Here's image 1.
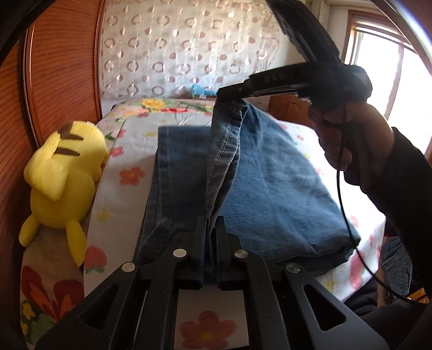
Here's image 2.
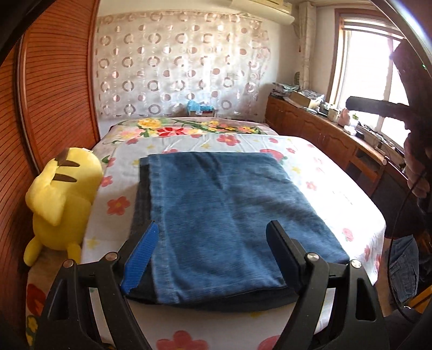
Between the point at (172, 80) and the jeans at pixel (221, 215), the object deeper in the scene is the point at (172, 80).
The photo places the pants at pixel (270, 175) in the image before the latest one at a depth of 0.220 m.
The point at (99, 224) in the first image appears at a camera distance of 0.164 m.
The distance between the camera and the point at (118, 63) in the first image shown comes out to 1.343 m.
